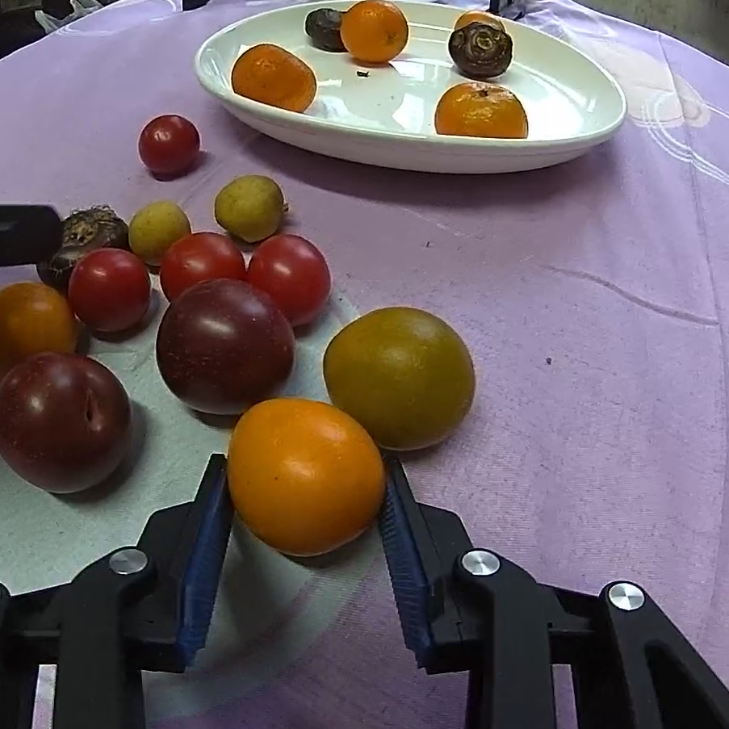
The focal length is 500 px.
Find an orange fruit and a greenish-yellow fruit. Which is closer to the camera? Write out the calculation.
Orange fruit: at (305, 476), depth ≈ 9.8 cm
Greenish-yellow fruit: at (400, 375), depth ≈ 11.9 cm
Comparison: 9.8 < 11.9
Answer: orange fruit
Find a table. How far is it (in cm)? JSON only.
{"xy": [666, 358], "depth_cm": 14.9}
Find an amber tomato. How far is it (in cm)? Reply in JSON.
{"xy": [23, 329], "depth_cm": 13.8}
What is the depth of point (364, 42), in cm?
27.7
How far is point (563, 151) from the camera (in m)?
0.179
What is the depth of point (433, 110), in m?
0.250
